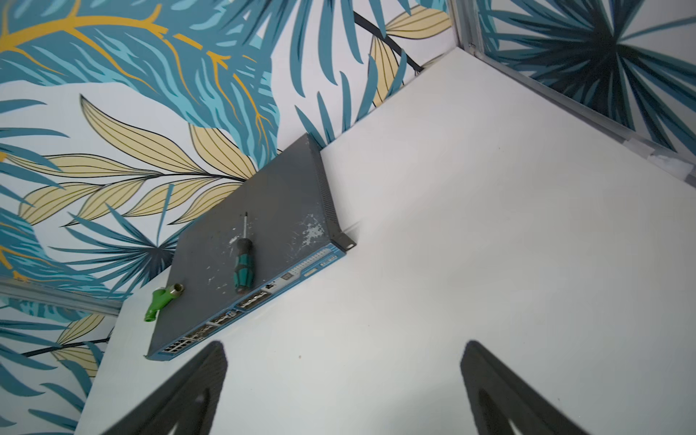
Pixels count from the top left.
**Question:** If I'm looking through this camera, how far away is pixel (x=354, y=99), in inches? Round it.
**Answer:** About 21 in.

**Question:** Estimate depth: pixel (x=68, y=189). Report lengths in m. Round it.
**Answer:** 0.53 m.

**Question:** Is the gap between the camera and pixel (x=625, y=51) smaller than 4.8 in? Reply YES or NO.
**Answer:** NO.

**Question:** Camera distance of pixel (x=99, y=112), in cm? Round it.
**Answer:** Estimated at 45 cm.

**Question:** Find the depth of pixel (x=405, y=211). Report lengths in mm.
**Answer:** Approximately 357 mm.

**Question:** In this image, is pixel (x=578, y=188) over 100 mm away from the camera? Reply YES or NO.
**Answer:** YES.

